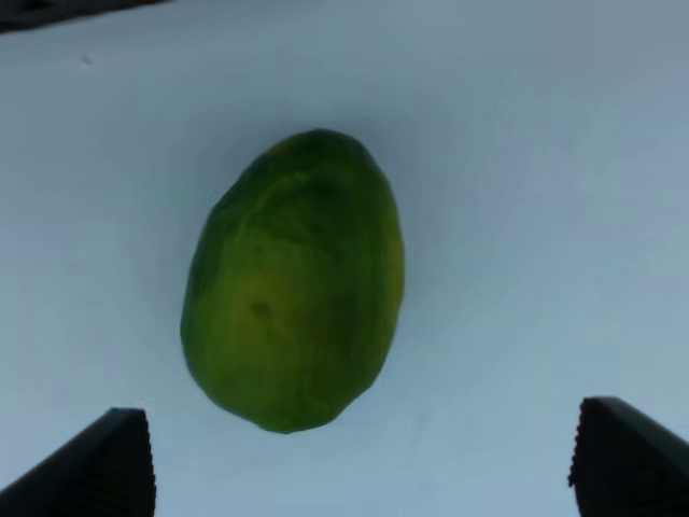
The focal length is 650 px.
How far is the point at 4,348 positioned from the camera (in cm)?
18.8

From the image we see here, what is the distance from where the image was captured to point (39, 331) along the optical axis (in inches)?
7.42

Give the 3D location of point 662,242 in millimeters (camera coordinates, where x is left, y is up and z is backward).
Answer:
(-95, 6, -201)

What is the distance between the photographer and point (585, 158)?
7.75 inches

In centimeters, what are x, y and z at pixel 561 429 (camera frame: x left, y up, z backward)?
(-6.5, -5.1, -20.2)

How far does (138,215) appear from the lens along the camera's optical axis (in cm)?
18.8

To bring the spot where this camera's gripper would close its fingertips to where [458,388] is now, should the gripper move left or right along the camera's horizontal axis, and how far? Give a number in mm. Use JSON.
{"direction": "right", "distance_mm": 29}

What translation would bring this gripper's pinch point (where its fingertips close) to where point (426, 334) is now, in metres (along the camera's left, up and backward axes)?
(-0.020, 0.008, -0.073)

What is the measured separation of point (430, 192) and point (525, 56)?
0.159ft

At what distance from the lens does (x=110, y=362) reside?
19.0 cm

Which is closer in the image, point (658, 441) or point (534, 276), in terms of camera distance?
point (658, 441)

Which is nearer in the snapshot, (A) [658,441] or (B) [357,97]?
(A) [658,441]

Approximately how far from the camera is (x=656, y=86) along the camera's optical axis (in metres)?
0.197

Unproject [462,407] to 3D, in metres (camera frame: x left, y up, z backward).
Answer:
(-0.034, -0.044, -0.199)

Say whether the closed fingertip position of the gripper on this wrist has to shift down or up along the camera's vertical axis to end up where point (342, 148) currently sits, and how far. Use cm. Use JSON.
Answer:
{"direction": "up", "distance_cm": 6.0}

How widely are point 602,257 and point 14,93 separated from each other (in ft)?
0.579

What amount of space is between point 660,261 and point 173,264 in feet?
0.480

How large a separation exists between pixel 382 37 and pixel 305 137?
42 millimetres

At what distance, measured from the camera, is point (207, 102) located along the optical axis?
0.615ft

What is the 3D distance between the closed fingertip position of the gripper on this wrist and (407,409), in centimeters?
7.7

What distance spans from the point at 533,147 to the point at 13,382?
166 millimetres

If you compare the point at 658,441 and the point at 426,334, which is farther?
the point at 426,334

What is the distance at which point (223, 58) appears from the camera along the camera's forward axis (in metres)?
0.187

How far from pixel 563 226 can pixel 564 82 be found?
4.3cm

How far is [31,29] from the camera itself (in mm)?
182
